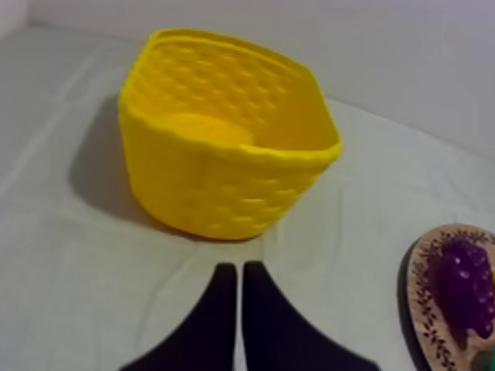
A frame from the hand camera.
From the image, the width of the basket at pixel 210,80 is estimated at 18.1cm.
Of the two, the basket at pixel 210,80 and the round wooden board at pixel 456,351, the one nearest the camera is the round wooden board.
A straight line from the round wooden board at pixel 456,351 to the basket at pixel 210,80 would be 42.5cm long.
